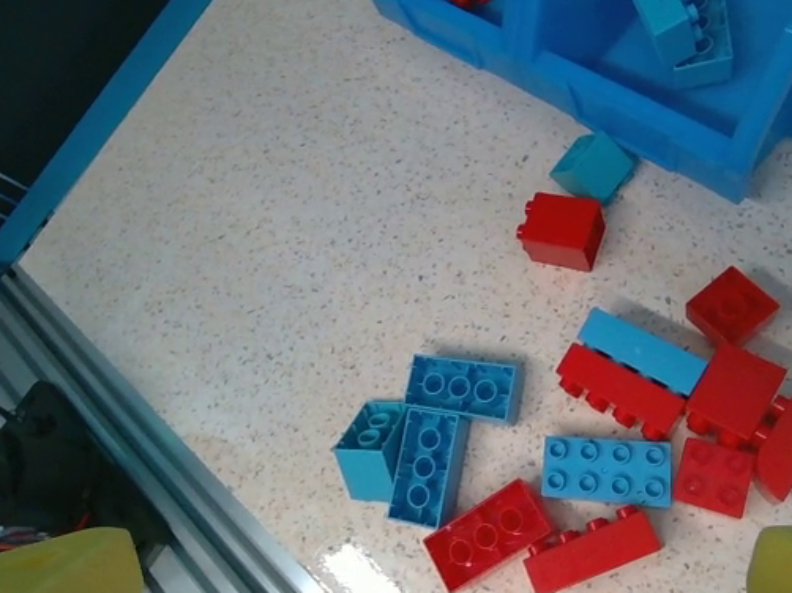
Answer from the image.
Question: Which half of the frame is the better place to drop a tool that must not touch the light blue brick at (594, 166), left or right?
Answer: left

Question: To centre the light blue lego at (617, 472) in a zoomed-in view, which direction should the view window pan, left or right?
Answer: right

